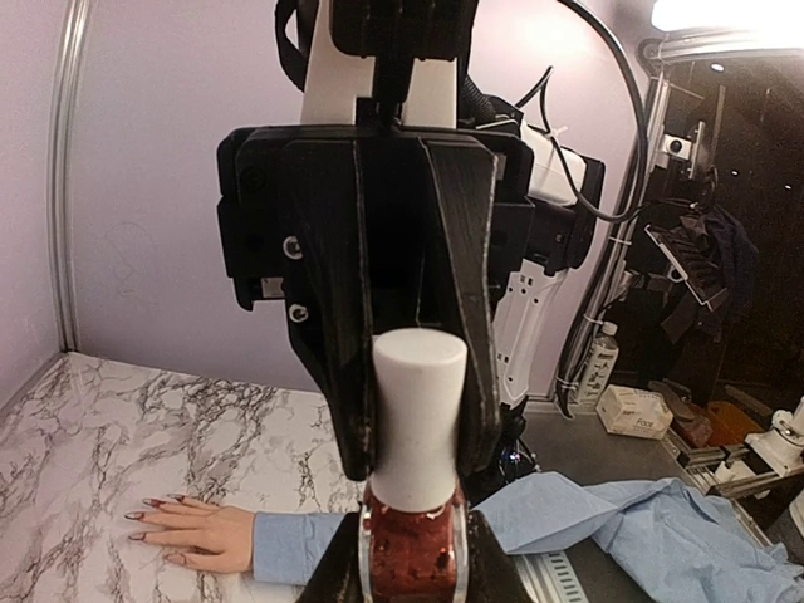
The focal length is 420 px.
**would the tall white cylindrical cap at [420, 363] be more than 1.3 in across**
No.

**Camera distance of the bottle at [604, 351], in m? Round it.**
Its depth is about 0.82 m.

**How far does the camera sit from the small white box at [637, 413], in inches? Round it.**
It's about 30 in away.

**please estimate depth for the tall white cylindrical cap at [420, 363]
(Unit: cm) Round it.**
Roughly 7 cm.

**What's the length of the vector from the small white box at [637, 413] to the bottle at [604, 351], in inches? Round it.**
Looks like 6 in.

